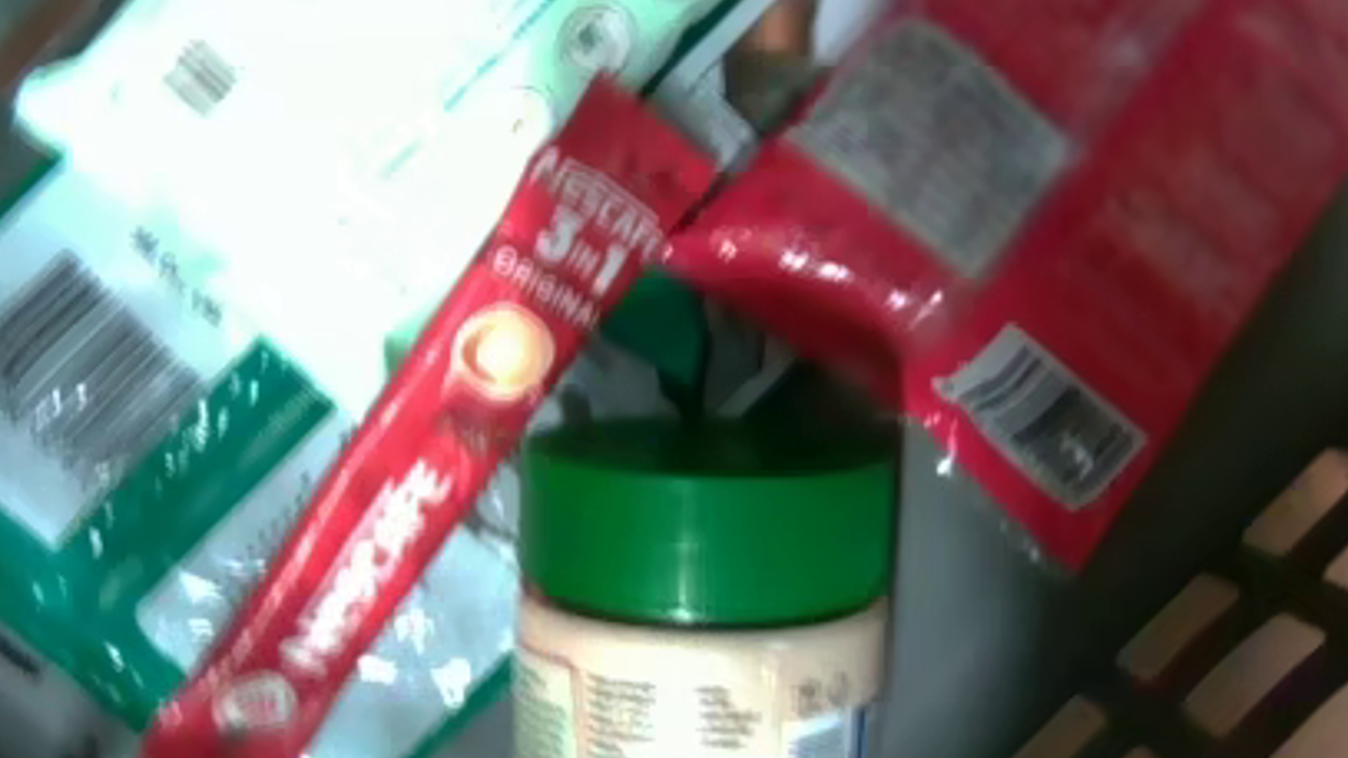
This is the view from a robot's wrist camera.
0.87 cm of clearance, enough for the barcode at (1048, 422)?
no

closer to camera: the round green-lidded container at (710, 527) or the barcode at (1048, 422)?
round green-lidded container

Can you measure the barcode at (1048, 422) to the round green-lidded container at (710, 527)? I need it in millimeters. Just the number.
85

